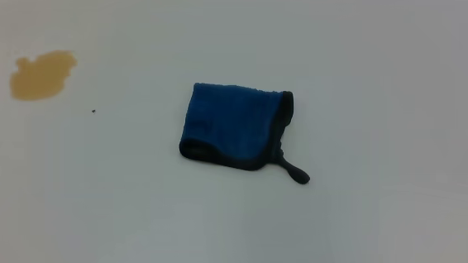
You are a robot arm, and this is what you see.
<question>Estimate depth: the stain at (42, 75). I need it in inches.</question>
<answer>Its depth is about 24.2in.</answer>
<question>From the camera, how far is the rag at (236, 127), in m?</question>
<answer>0.557m from the camera.</answer>
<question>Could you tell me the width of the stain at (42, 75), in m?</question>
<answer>Around 0.076m across.</answer>
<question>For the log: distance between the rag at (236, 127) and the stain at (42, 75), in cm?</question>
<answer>That's roughly 24.8cm.</answer>
